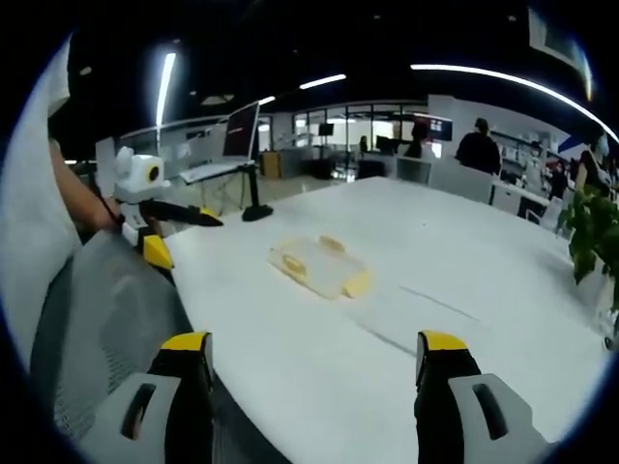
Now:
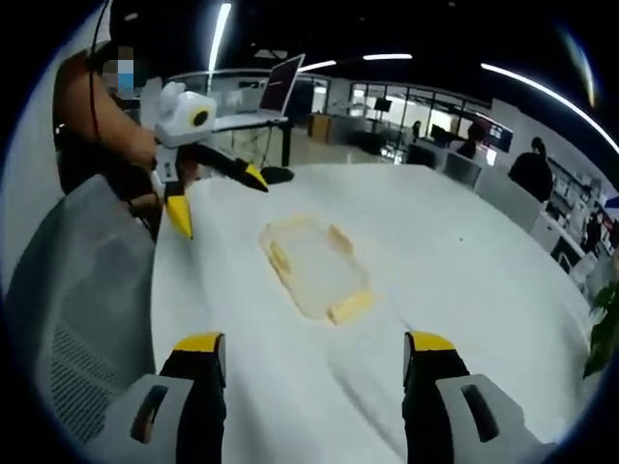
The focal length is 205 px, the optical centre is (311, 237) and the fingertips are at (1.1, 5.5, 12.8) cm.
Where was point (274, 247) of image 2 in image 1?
[287, 259]
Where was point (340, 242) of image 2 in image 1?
[332, 245]
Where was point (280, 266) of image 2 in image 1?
[296, 271]
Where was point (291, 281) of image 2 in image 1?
[307, 279]
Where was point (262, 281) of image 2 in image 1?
[284, 286]
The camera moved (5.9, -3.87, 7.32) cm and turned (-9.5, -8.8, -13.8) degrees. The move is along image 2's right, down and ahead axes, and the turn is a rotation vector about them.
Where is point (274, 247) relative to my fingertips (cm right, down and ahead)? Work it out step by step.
Same point in image 1: (287, 259)
Lens distortion: small
With the camera's turn undone = (287, 259) rotated by (9.5, 8.8, 13.8) degrees = (318, 223)
Shift in x = 318 - 274 = 44 px
Pixels from centre = 318 - 311 = 7 px
Depth = (focal length * move right - pixels from centre * move ahead) / shift = (205 * 5.9 - 7 * 7.32) / 44 = (1209.5 - 51.24) / 44 = 1158.26 / 44 = 26.3 cm
Right of the camera ≈ -4.9 cm
Down from the camera ≈ 1.4 cm
From the fingertips = (right, down, depth) - fingertips = (-4.9, 1.4, 26.3) - (1.1, 5.5, 12.8) = (-6.0, -4.1, 13.5) cm
Between the fingers? no
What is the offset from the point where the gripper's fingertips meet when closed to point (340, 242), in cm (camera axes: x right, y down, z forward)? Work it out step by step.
Same point in image 1: (332, 245)
Lens distortion: small
With the camera's turn undone = (332, 245) rotated by (9.5, 8.8, 13.8) degrees = (366, 220)
Shift in x = 366 - 340 = 26 px
Pixels from centre = 366 - 311 = 55 px
Depth = (focal length * move right - pixels from centre * move ahead) / shift = (205 * 5.9 - 55 * 7.32) / 26 = (1209.5 - 402.6) / 26 = 806.9 / 26 = 31.0 cm
Right of the camera = (x - centre x) * depth / focal length = (340 - 311) * 31.0 / 205 = 4.4 cm
Down from the camera = (y - centre y) * depth / focal length = (242 - 237) * 31.0 / 205 = 0.8 cm
From the fingertips = (right, down, depth) - fingertips = (4.4, 0.8, 31.0) - (1.1, 5.5, 12.8) = (3.3, -4.7, 18.2) cm
Between the fingers? no
